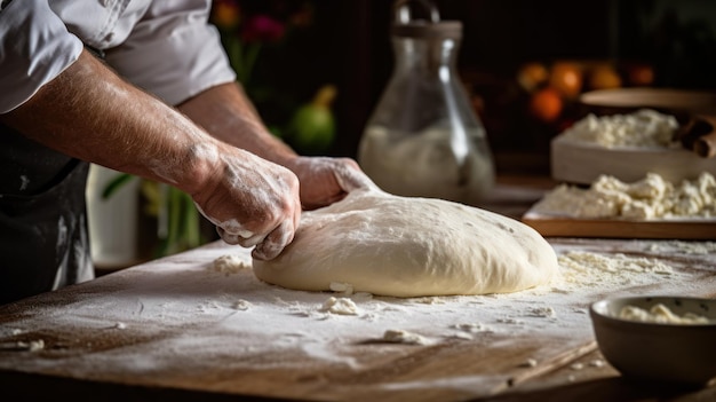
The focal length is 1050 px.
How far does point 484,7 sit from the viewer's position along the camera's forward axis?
12.2ft

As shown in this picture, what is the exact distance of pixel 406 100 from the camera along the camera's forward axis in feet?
8.07

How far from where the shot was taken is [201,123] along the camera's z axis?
7.04 feet

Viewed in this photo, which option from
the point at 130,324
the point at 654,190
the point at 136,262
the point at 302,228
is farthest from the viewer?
the point at 136,262

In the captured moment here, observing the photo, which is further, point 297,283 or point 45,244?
point 45,244

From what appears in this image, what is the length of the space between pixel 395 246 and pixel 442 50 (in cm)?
99

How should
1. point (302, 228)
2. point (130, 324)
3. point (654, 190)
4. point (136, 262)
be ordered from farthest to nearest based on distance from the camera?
point (136, 262) > point (654, 190) > point (302, 228) > point (130, 324)

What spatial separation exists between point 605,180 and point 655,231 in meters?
0.19

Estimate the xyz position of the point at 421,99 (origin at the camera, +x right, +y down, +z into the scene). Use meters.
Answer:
(0.15, -0.24, 2.44)

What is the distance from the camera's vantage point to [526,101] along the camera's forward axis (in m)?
3.36

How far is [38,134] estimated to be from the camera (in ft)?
4.84

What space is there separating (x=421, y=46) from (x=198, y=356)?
4.46 feet

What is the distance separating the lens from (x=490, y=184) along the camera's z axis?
2.49 metres

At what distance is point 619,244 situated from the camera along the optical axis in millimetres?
2027

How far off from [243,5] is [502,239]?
8.32 feet

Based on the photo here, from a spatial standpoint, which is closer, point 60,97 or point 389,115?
point 60,97

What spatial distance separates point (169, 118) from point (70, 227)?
60 centimetres

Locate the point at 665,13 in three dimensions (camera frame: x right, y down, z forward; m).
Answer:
(1.03, -0.63, 3.52)

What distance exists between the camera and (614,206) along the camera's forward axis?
83.7 inches

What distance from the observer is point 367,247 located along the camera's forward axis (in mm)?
1562

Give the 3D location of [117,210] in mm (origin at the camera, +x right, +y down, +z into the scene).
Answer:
(-849, 32, 3693)

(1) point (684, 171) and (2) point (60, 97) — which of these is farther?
(1) point (684, 171)

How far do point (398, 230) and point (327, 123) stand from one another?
212 centimetres
